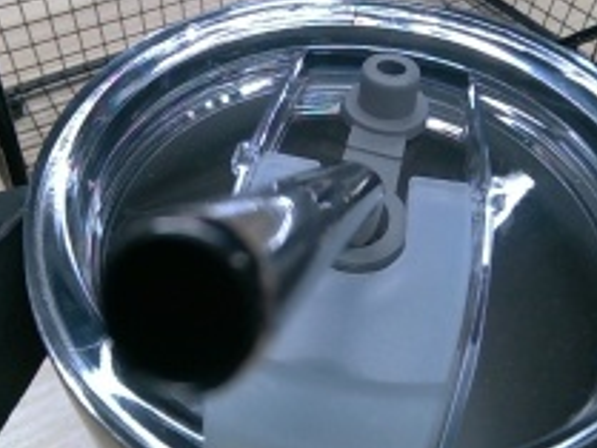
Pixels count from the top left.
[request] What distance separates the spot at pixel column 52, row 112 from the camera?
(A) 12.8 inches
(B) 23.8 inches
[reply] (A)
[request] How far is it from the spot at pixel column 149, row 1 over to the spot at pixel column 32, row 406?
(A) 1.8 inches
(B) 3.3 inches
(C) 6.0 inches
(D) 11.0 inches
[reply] (D)
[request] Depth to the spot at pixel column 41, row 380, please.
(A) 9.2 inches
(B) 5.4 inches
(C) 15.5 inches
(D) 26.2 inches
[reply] (A)
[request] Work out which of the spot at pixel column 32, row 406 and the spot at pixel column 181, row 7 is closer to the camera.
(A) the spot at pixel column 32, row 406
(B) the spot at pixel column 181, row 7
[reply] (A)
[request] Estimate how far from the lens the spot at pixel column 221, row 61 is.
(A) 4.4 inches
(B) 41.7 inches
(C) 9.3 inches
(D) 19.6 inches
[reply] (A)
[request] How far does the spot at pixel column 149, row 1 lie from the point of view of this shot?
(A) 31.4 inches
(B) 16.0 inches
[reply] (B)
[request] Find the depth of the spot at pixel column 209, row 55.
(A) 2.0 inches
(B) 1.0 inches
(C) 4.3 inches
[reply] (C)
